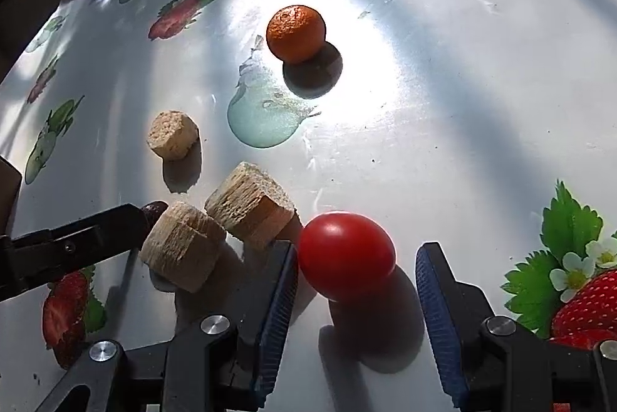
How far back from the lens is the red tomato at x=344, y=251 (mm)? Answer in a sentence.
Its depth is about 113 millimeters.
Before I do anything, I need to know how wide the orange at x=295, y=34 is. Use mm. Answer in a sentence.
That'd be about 32 millimeters.
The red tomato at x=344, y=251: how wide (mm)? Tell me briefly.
Something like 30 millimeters.
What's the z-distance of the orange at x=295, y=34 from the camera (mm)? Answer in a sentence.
I'd say 189 millimeters.
